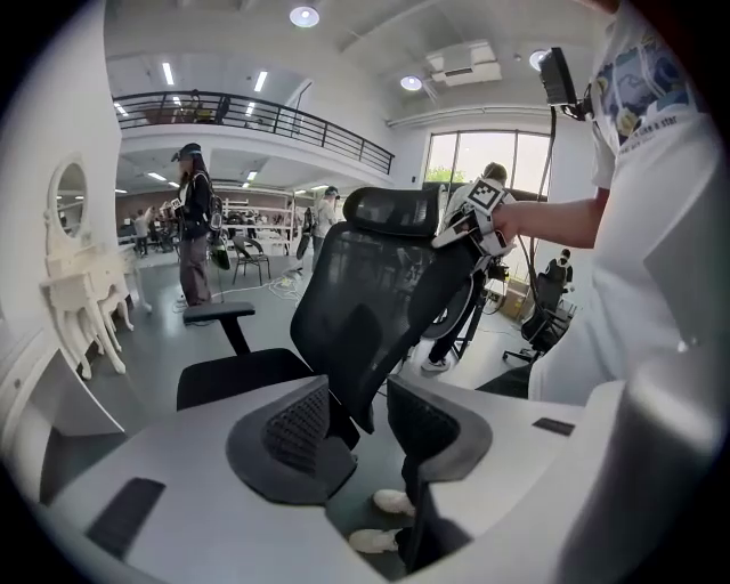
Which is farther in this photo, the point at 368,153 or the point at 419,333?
the point at 368,153

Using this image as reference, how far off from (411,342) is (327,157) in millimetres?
5089

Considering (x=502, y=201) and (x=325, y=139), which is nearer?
(x=502, y=201)

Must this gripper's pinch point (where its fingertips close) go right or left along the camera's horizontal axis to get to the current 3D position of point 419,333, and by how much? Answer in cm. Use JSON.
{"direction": "right", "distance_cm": 11.2}

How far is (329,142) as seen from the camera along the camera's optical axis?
3.705 metres

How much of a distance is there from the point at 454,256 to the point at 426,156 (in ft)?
20.684

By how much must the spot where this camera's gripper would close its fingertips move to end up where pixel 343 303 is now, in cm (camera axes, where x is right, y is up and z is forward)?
(-6.3, 2.0, 37.7)

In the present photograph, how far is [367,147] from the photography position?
441.2 centimetres

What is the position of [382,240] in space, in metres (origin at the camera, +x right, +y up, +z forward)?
(0.053, 0.142, 0.448)

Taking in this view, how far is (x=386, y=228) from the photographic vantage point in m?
0.439

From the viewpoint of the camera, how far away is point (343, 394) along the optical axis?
16.71 inches

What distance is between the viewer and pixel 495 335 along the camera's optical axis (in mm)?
1753

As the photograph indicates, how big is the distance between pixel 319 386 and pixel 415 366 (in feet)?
4.529

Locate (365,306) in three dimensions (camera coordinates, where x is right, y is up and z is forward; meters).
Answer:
(0.007, -0.036, 0.441)

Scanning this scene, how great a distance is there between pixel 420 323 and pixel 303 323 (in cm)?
40.9

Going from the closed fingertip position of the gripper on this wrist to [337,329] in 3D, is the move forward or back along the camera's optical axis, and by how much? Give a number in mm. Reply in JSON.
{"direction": "forward", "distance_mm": 371}

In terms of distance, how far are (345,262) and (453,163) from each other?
587.8cm

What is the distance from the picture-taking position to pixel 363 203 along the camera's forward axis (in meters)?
0.494

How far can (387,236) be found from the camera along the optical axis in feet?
1.448

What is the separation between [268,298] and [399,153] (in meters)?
6.253

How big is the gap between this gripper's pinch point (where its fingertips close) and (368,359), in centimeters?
30.9

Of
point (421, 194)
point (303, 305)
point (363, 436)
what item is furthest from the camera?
point (363, 436)

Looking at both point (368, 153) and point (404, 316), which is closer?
point (404, 316)

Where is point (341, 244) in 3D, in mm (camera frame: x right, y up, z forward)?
(-69, 155, 538)

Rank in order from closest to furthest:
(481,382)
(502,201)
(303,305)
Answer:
(502,201) < (303,305) < (481,382)

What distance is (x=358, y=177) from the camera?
14.914 ft

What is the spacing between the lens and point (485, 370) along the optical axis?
49.02 inches
